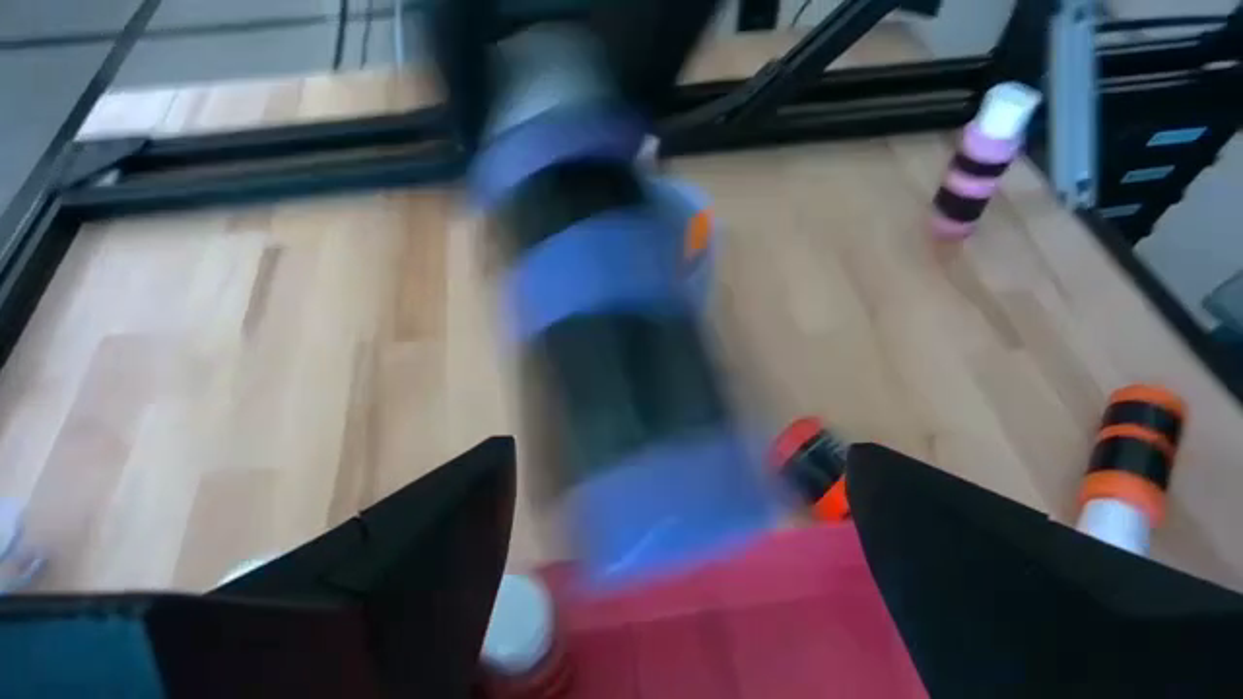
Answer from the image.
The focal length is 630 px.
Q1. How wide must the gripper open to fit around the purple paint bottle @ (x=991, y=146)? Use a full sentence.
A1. The width of the purple paint bottle @ (x=991, y=146) is 3.0 cm.

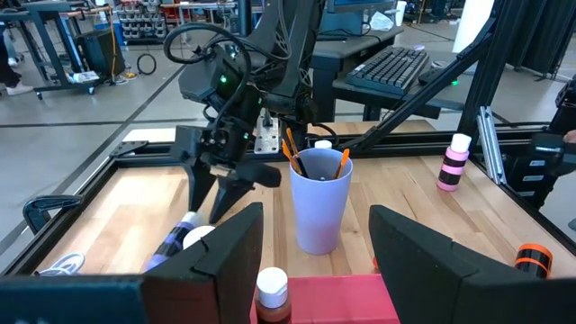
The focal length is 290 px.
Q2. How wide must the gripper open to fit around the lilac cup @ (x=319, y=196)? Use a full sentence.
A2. The width of the lilac cup @ (x=319, y=196) is 6.4 cm.

